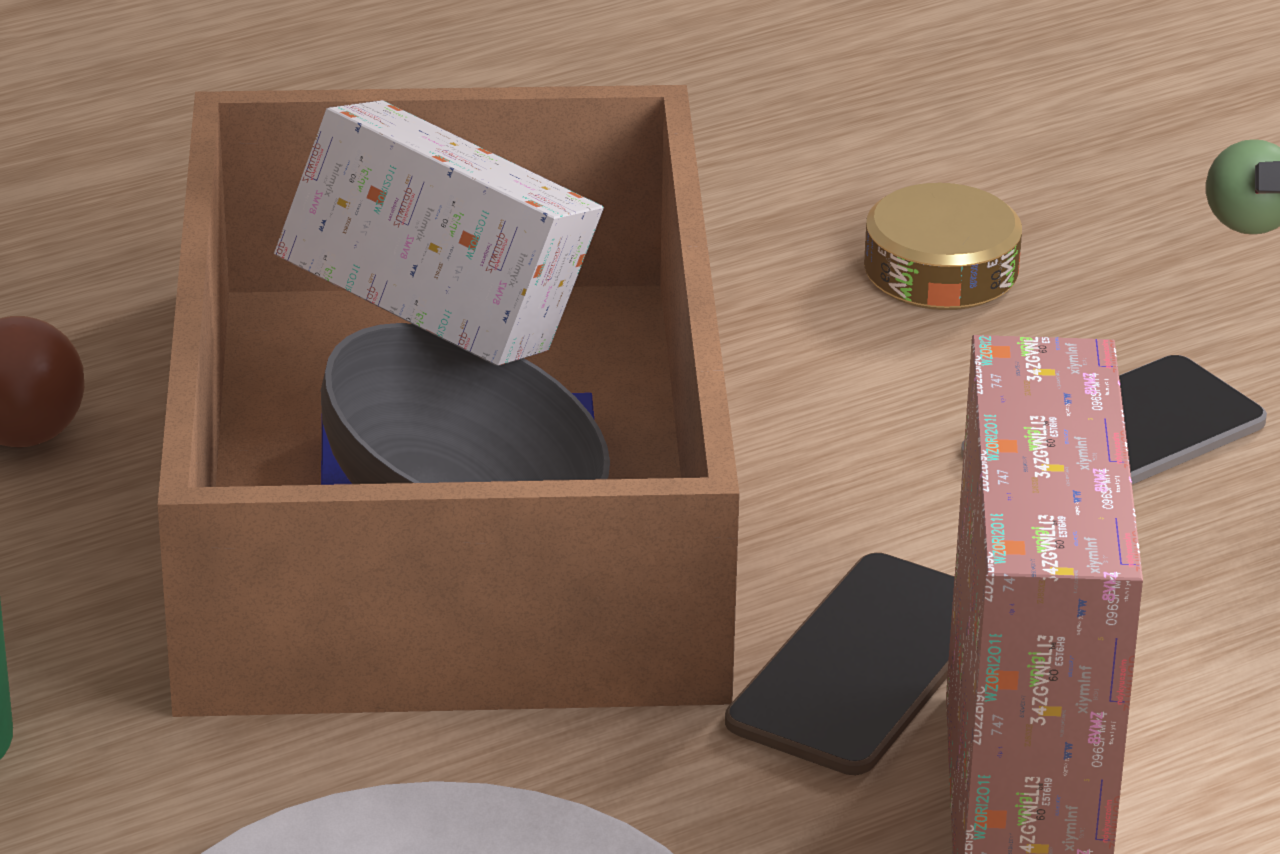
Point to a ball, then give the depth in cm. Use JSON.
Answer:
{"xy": [36, 381], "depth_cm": 192.0}

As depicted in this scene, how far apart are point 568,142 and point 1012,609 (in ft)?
1.887

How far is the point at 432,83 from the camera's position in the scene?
228.6 centimetres

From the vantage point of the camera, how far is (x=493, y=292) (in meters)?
1.861

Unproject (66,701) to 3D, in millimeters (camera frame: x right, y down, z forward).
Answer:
(-267, 128, 1787)

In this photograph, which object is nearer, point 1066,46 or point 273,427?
point 273,427

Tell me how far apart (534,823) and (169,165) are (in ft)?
2.102

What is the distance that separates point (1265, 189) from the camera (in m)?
1.702

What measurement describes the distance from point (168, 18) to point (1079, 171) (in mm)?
569

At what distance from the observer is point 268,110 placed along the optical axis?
202.0 cm

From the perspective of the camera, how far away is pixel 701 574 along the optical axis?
5.737 feet

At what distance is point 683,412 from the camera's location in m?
1.911

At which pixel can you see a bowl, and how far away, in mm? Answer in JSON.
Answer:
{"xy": [450, 415], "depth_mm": 1902}

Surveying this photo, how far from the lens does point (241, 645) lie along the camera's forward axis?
175.7 centimetres

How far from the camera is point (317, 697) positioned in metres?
1.776

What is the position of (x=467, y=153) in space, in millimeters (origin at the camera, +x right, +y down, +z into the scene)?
(-85, -135, 1898)

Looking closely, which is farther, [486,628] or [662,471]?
[662,471]

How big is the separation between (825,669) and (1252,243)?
0.479 metres

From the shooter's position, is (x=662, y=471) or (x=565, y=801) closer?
(x=565, y=801)
